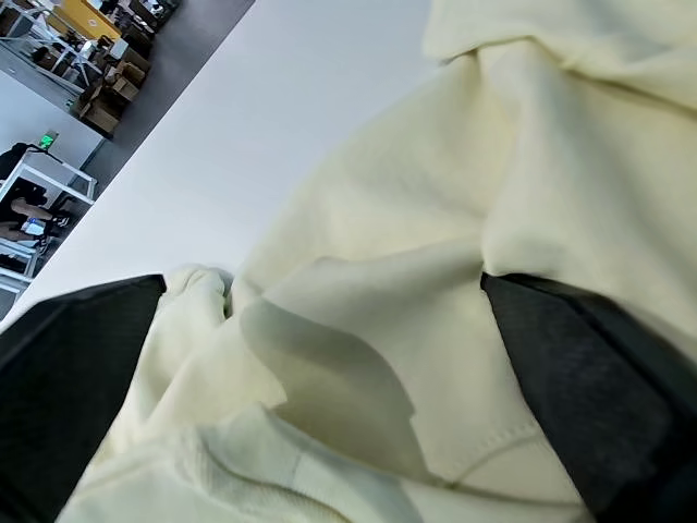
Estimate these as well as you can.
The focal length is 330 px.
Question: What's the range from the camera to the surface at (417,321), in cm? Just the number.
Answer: 9.5

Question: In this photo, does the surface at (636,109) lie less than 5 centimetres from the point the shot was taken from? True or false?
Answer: False.

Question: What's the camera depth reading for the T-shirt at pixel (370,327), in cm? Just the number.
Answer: 9.6

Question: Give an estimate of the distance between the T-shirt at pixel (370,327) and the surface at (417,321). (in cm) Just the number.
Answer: 1.4

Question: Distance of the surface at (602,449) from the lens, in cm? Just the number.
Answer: 5.6

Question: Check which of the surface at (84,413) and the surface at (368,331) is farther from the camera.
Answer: surface at (368,331)

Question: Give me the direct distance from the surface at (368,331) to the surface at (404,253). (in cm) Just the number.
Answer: 2.6

